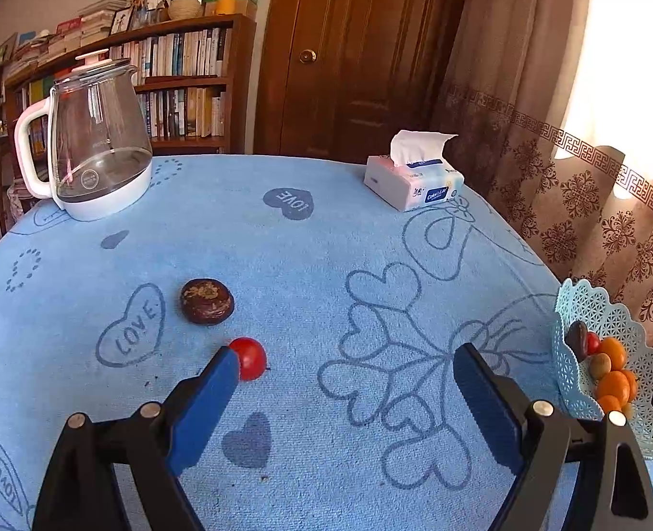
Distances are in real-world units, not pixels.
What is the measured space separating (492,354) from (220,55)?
1.259 metres

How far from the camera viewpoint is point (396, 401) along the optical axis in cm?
18.3

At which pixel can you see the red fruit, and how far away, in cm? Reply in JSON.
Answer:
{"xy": [253, 358], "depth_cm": 17.3}

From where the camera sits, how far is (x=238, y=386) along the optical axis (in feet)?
0.584

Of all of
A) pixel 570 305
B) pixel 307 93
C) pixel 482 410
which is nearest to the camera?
pixel 482 410

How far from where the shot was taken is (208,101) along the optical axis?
0.983 m

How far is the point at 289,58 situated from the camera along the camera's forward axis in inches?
41.49

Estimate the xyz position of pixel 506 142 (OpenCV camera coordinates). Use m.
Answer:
(0.628, -0.440, 0.835)

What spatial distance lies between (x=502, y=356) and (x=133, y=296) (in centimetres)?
32.4

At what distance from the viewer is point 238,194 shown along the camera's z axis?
0.356 m

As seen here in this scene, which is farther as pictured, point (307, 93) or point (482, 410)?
point (307, 93)

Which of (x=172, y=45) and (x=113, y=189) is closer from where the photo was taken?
(x=113, y=189)

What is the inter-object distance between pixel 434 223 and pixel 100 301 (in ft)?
1.262

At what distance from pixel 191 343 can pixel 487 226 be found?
40.6cm

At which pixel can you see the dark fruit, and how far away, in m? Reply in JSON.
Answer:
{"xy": [206, 302], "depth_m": 0.201}

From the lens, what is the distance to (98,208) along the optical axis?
27.5 cm

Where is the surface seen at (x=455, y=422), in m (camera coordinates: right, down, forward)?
(0.088, 0.110, 0.170)

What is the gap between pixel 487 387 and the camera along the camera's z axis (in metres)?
0.079

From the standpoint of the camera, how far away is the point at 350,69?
1091mm
